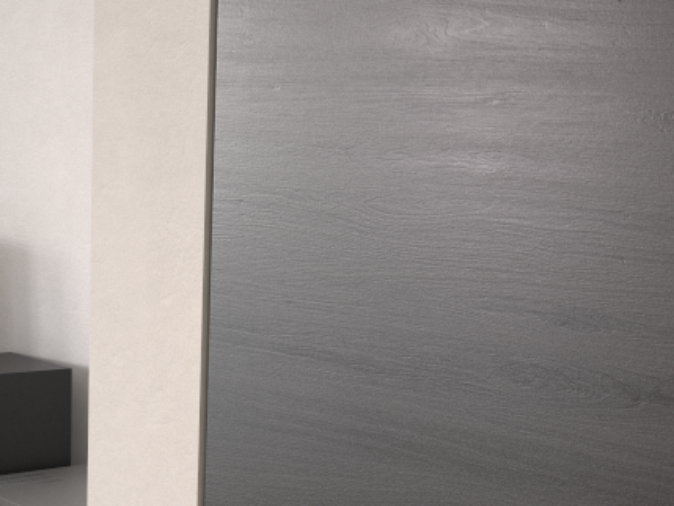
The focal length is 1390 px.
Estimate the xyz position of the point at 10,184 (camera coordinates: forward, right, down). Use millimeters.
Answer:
(2404, -543, -111)

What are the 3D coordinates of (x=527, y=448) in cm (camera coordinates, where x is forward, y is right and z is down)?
(121, 17, 17)

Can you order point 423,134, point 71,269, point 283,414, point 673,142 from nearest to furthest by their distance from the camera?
point 673,142, point 423,134, point 283,414, point 71,269

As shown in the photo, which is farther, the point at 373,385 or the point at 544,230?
the point at 373,385

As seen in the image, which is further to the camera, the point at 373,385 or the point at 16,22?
the point at 16,22

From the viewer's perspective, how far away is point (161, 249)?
1.43 metres

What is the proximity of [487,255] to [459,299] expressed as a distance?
49 mm

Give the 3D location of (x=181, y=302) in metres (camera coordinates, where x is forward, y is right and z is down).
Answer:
(1.42, -0.16, 0.05)

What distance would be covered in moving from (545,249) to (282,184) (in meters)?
0.28

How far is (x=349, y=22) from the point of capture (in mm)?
1298

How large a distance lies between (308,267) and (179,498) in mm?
290

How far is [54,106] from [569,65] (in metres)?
1.34

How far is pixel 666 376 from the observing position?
1134 mm

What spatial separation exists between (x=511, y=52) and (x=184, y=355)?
0.46 metres

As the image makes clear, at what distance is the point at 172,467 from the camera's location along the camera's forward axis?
1436mm

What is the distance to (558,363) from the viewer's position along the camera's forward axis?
1190 millimetres

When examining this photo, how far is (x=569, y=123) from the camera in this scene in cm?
118

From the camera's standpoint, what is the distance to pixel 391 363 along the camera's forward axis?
4.22 feet

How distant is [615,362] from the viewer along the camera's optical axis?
3.81 ft

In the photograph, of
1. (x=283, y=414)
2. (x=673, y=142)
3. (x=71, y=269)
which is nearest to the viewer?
(x=673, y=142)

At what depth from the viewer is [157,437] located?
4.74 feet

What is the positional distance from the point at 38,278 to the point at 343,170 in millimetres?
1188

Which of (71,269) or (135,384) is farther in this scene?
(71,269)
